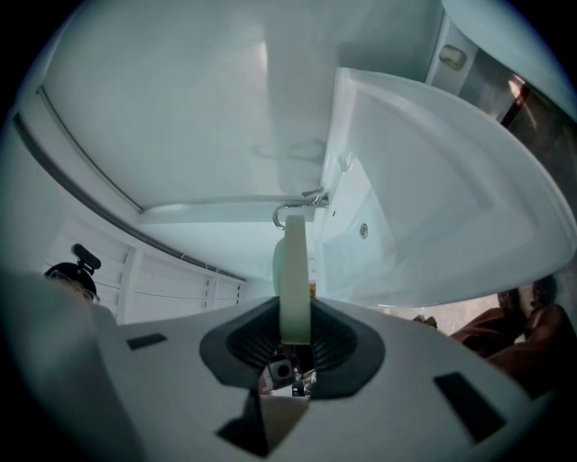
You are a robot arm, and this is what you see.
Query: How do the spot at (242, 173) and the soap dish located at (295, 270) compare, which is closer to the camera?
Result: The soap dish located at (295, 270).
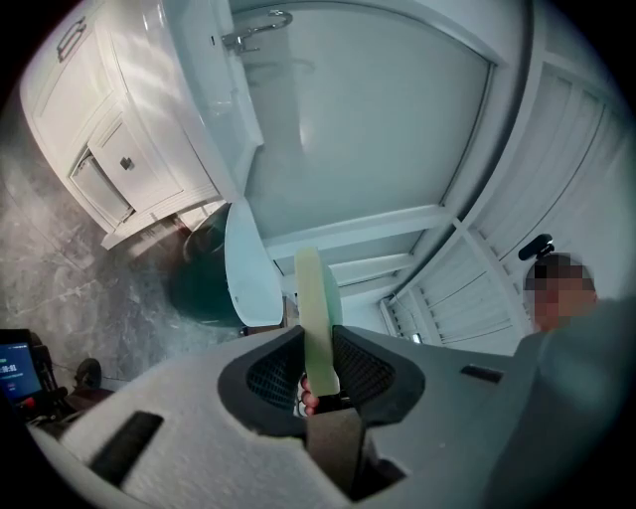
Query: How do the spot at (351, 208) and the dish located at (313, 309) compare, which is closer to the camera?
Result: The dish located at (313, 309).
